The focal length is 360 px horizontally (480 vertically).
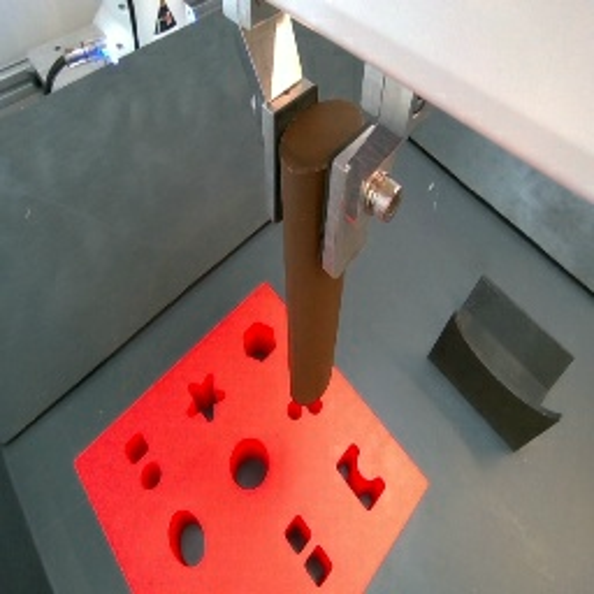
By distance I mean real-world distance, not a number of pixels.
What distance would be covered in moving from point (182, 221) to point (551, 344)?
0.451 metres

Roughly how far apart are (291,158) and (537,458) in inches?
16.51

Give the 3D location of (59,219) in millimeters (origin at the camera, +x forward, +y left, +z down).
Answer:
(377, 242, -63)

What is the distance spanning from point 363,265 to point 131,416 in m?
0.318

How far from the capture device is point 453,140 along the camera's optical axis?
0.574m

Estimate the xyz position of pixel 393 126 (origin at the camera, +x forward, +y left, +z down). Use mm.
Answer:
(99, -28, -36)

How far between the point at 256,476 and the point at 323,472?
2.92 inches

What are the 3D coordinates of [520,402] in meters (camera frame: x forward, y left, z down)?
(0.361, -0.232, 0.078)

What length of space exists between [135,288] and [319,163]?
360mm

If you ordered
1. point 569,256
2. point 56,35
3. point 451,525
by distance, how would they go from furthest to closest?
point 56,35, point 569,256, point 451,525

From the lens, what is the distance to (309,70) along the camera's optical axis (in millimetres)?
522

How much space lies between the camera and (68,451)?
14.85 inches

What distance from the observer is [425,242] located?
0.523 meters

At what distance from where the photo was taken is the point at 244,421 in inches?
13.74

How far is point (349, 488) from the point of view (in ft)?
1.073

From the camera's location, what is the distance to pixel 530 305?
48.4cm

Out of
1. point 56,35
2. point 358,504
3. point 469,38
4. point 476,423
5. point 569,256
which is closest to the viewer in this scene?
point 469,38

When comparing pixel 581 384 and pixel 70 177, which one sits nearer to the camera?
pixel 70 177

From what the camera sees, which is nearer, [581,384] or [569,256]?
[581,384]

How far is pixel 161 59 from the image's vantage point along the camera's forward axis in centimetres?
41.4

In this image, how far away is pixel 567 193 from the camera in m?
0.495

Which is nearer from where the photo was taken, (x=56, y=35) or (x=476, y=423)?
(x=476, y=423)

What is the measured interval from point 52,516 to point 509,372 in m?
0.512
